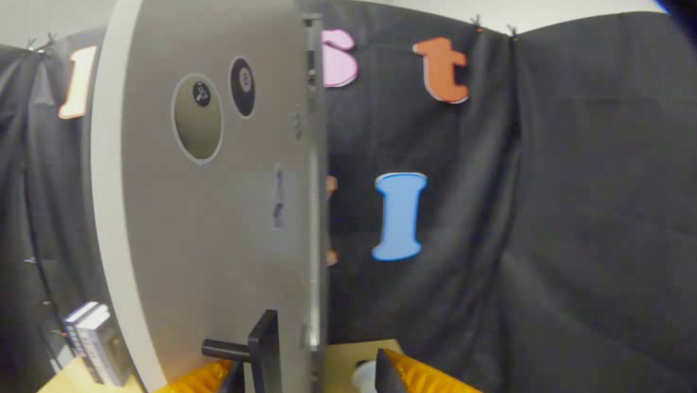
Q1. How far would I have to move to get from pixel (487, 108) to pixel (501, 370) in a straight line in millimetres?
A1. Approximately 1054 mm.

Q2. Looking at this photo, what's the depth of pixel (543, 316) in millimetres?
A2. Approximately 780 mm.

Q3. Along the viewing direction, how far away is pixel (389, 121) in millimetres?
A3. Approximately 877 mm.

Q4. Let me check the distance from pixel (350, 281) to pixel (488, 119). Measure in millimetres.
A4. Approximately 746 mm.

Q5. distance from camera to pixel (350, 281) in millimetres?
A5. Approximately 927 mm.

